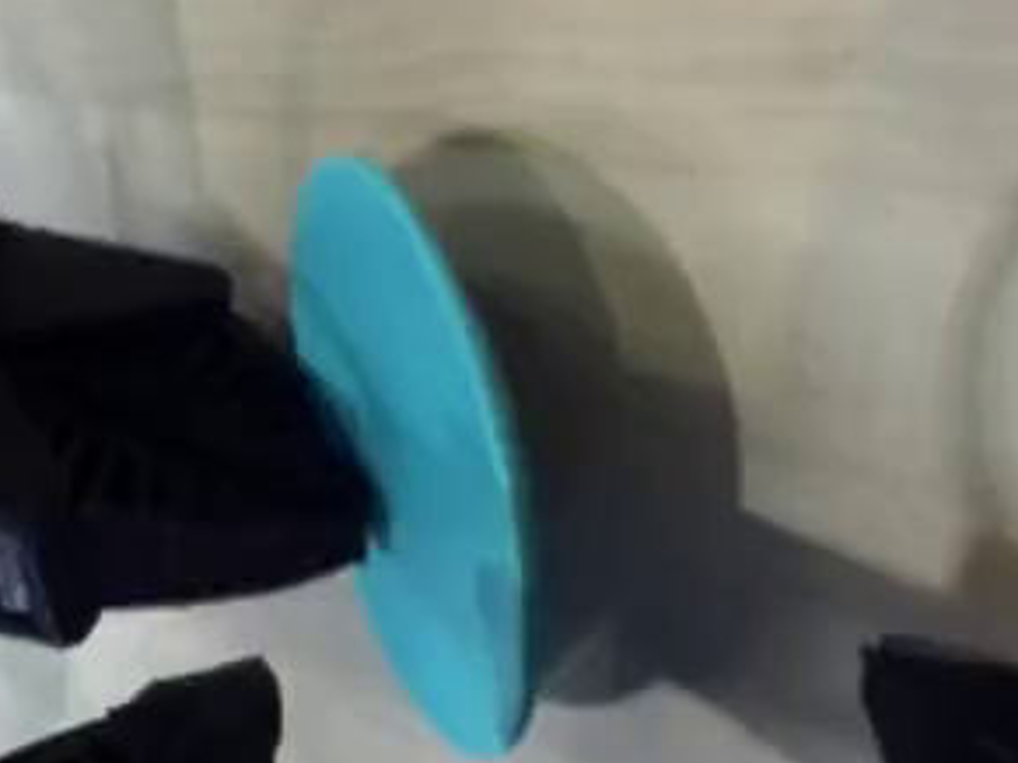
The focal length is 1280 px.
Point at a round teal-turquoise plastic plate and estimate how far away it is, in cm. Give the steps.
Location: (390, 341)
Endpoints: (345, 158), (499, 750)
Span in pixels = sqrt((499 - 345)^2 + (750 - 158)^2) = 612 px
Physical span: about 10.7 cm
Distance = focal length * physical span / span in pixels = 1280 * 10.7 / 612 = 22.4 cm
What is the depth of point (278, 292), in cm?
29.3
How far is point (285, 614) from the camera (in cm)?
33.1
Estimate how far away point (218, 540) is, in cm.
24.9
